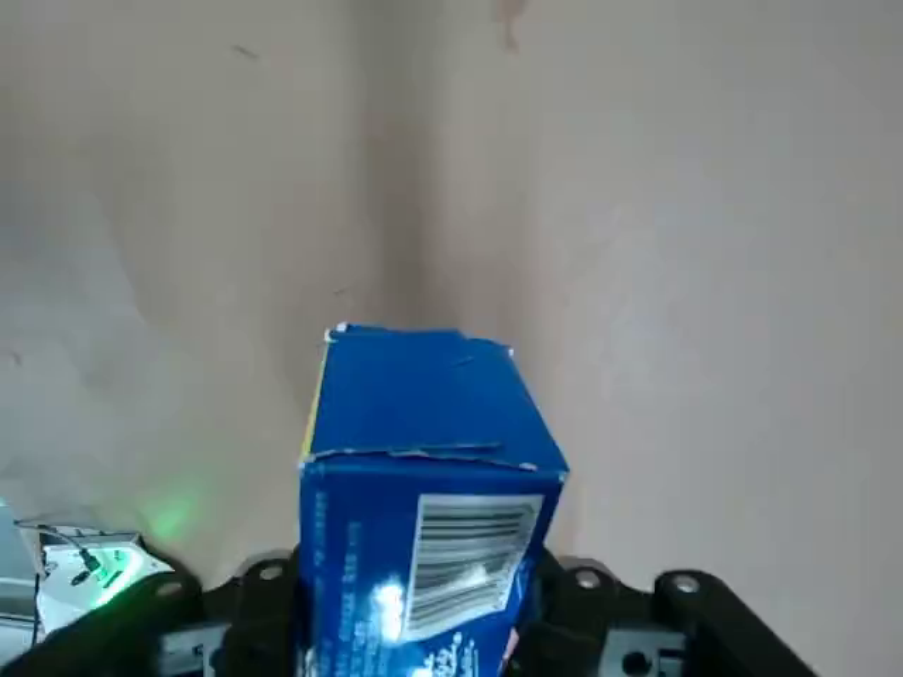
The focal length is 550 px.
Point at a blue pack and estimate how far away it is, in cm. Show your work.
Position in the image: (433, 468)
Edges: (300, 500), (556, 504)
Size in pixels = √((556 − 300)² + (504 − 500)²) = 256 px
Real size ≈ 4.4 cm
Distance from the camera = focal length × real size / size in pixels = 550 × 4.4 / 256 = 9.5 cm
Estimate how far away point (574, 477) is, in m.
0.57
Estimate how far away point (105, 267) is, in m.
0.53
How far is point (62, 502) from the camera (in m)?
0.73
